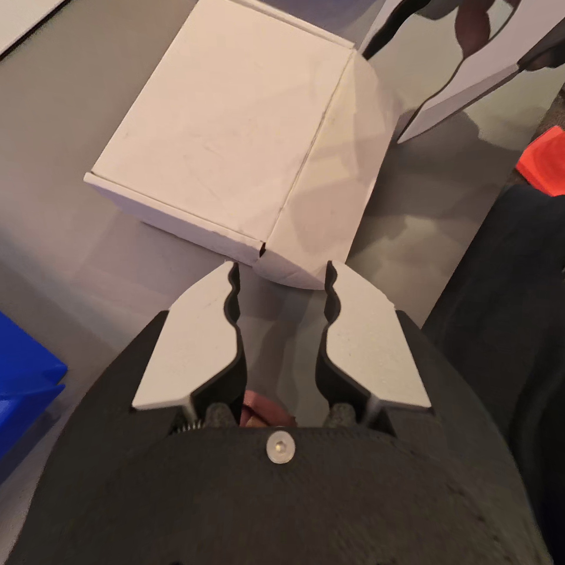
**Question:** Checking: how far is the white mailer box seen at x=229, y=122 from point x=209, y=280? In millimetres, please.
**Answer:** 96 millimetres

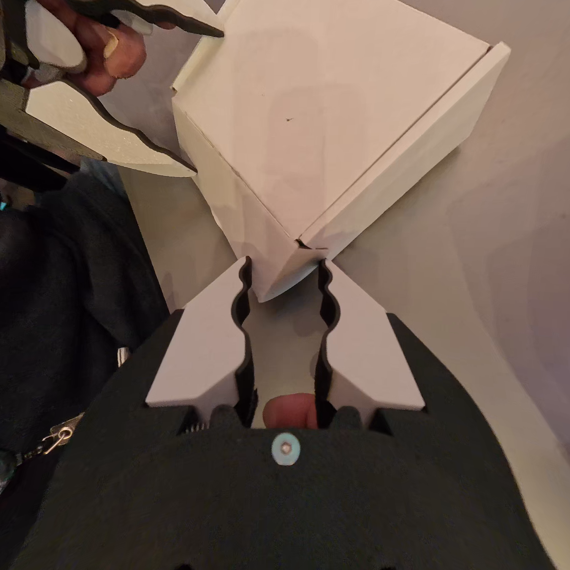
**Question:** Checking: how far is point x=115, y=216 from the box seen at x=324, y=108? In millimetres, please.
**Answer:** 242 millimetres

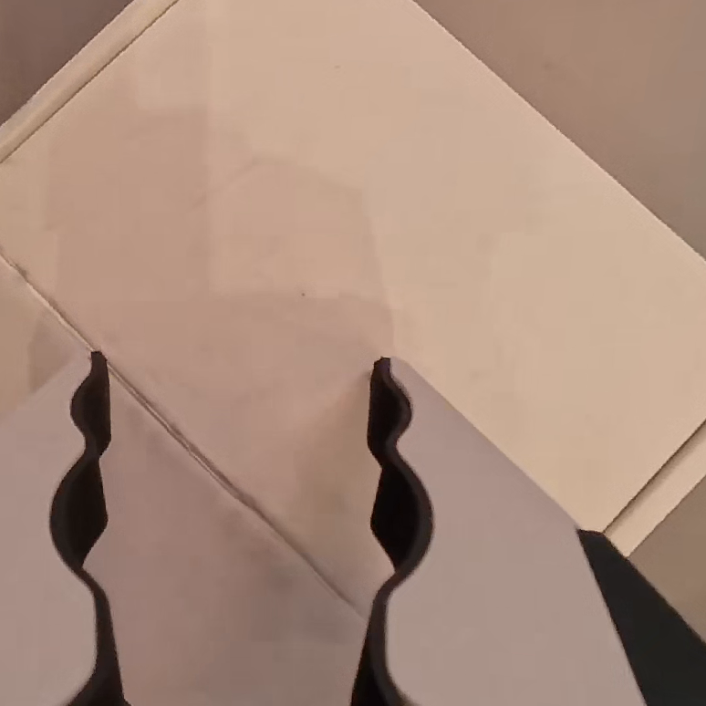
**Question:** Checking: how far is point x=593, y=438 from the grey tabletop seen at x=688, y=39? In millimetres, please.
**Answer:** 150 millimetres

